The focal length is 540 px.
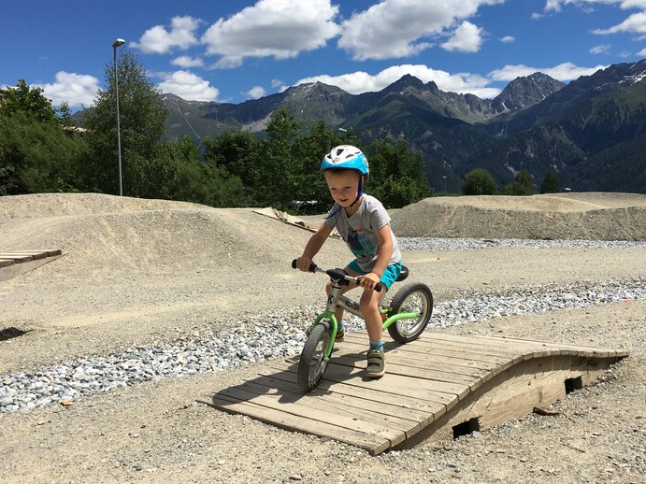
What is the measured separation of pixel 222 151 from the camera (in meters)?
78.9

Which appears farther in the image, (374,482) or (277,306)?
(277,306)

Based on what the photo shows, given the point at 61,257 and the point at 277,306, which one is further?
the point at 61,257

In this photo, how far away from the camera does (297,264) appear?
5717mm

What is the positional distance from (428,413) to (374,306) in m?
1.27

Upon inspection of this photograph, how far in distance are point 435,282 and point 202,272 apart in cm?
798

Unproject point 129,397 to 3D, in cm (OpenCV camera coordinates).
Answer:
(-229, 184, 648)

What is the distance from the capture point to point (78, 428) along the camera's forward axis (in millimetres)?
5401

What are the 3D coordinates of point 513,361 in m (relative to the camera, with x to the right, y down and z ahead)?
(1.93, 1.21, 5.47)

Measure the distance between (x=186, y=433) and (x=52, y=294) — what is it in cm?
1168

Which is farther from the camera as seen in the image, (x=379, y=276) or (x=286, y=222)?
(x=286, y=222)

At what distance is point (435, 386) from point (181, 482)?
2420mm

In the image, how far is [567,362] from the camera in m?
6.26

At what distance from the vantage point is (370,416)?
466 cm

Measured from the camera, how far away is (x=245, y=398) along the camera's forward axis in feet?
17.8

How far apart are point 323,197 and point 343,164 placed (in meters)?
59.0

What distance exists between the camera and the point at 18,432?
17.9 ft

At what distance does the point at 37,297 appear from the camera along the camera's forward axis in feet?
47.4

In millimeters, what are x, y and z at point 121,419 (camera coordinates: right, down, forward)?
(-2038, 1790, 5534)

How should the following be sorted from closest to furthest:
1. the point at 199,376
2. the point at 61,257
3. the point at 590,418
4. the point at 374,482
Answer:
1. the point at 374,482
2. the point at 590,418
3. the point at 199,376
4. the point at 61,257

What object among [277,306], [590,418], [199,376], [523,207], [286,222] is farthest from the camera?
[523,207]

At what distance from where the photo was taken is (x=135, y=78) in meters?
39.5

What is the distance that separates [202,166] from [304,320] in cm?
5229
